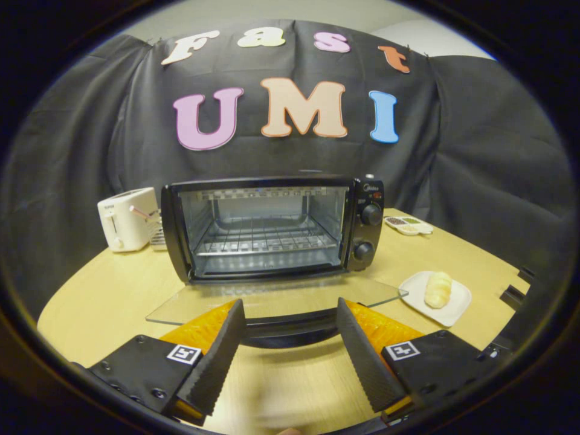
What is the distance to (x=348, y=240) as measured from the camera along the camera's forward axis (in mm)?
311

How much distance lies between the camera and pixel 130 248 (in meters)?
0.39

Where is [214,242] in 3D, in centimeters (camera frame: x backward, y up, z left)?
(-35.8, -5.4, 14.6)

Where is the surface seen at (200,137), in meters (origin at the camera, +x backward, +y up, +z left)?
(-0.641, 0.352, 0.337)

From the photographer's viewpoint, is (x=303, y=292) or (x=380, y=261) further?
(x=380, y=261)

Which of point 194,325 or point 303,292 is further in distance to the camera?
point 303,292

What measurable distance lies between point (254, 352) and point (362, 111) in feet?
3.04

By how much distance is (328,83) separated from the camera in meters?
0.61

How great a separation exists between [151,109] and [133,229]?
24.77 inches

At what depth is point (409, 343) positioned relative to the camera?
0.06 metres

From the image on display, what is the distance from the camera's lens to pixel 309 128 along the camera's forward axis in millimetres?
686

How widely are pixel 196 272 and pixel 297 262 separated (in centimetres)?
17.3

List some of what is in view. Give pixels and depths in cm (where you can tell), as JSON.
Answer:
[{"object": "black toaster oven", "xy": [270, 226], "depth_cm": 46.2}, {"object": "wooden table", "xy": [101, 302]}, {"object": "pale bread roll", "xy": [437, 289], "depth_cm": 23.9}, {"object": "small white plate", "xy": [454, 305]}, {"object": "white pop-up toaster", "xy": [126, 219], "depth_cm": 36.7}]

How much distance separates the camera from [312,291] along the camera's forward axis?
0.30m

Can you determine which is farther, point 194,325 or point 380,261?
point 380,261

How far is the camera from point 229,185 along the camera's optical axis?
23.5 centimetres

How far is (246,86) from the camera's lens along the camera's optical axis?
1.912 feet

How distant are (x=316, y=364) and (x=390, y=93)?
42.65 inches
